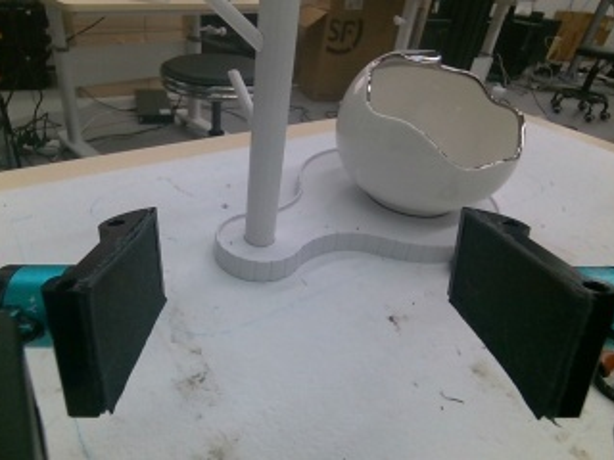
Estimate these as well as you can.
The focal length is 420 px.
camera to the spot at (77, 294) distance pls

Approx. 6.4 cm.

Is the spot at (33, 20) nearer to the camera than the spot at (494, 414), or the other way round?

The spot at (494, 414).

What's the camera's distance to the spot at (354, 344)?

Approx. 22.8 cm.

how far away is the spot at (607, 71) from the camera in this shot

Approx. 387.5 cm.

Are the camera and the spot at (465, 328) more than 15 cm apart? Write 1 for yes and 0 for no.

1

